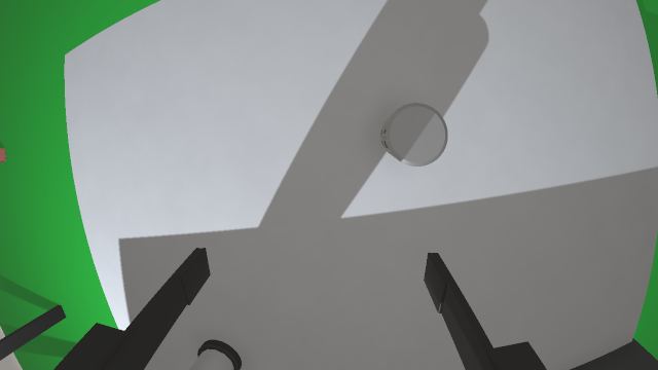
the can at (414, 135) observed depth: 301 millimetres
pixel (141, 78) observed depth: 456 millimetres
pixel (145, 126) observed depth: 468 millimetres
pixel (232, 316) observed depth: 502 millimetres
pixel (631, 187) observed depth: 376 millimetres
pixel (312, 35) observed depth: 414 millimetres
